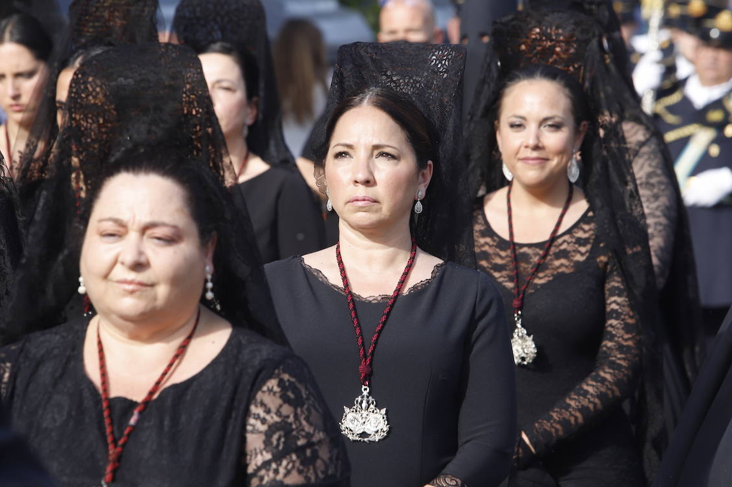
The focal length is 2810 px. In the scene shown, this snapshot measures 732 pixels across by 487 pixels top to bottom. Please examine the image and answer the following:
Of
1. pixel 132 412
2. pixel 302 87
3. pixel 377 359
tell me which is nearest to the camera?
pixel 132 412

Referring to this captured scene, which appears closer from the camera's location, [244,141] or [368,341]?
[368,341]

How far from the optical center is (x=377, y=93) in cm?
769

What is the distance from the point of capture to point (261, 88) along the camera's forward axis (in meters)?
11.8

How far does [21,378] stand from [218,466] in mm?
542

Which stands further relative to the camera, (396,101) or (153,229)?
(396,101)

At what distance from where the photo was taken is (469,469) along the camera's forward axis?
7040 millimetres

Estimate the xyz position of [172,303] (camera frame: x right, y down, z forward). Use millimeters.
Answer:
(-392, 121, 5694)

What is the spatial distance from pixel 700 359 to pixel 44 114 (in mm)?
2843

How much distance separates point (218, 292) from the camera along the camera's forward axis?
19.9 feet

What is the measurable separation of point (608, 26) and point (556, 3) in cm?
29

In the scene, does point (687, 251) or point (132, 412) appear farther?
point (687, 251)

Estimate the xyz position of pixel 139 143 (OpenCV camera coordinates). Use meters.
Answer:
(-0.48, -0.21, 5.99)

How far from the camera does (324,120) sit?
7968 millimetres

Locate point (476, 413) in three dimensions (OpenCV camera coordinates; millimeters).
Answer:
(284, 436, 7204)

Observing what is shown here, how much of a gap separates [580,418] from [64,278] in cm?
300

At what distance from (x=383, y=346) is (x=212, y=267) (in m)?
1.33

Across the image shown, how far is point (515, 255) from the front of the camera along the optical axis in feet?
30.9

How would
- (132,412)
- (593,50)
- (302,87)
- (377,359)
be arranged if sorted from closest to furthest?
(132,412)
(377,359)
(593,50)
(302,87)

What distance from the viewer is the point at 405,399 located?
7.13 metres

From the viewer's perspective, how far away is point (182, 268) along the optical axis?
5.69m

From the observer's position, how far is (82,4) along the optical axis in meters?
10.7

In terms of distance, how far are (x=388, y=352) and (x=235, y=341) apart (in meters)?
1.44
